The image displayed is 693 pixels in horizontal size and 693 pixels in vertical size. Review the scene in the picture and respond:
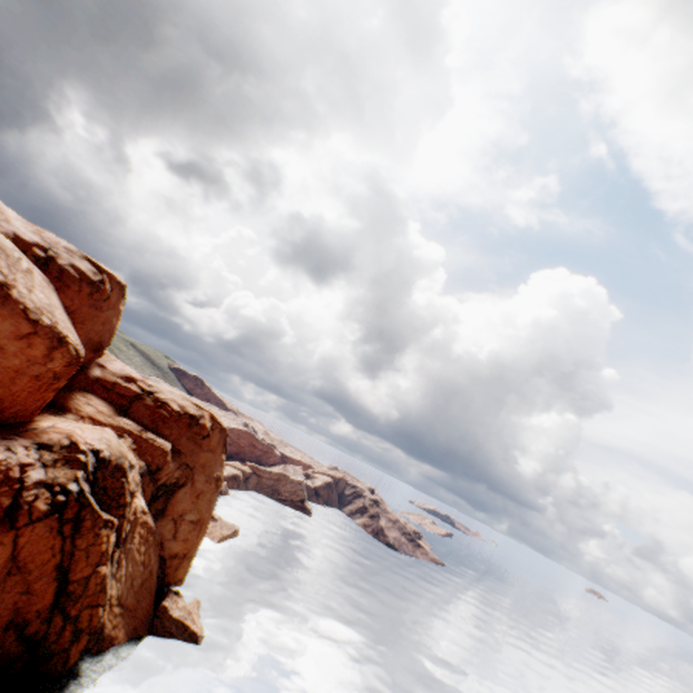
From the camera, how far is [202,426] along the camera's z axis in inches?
2289

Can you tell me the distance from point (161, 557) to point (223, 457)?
14029 millimetres

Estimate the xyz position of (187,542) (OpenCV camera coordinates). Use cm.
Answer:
(-1806, 2279, 5610)

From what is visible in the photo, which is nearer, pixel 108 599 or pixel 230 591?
pixel 108 599

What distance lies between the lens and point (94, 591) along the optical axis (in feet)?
118

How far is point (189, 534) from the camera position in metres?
56.1

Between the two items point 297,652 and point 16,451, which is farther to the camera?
point 297,652

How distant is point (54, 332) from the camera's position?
37830 mm

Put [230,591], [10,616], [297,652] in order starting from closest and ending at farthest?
[10,616] → [297,652] → [230,591]

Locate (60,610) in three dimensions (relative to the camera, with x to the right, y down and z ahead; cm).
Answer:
(-1956, 1837, 3385)

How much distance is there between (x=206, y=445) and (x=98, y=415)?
43.2 ft

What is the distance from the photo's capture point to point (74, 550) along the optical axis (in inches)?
1333

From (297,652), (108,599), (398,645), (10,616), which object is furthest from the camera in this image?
(398,645)

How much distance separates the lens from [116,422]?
50530 mm

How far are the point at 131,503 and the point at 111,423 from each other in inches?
453

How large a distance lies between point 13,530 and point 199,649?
24.8 meters

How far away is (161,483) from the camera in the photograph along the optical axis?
169 ft

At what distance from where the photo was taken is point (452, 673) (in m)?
68.3

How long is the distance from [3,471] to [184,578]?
3360 cm

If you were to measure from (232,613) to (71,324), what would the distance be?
36880 millimetres

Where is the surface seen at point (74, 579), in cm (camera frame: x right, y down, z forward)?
(-1875, 1639, 3425)

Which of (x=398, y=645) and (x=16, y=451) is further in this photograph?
(x=398, y=645)

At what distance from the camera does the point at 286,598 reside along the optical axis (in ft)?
222
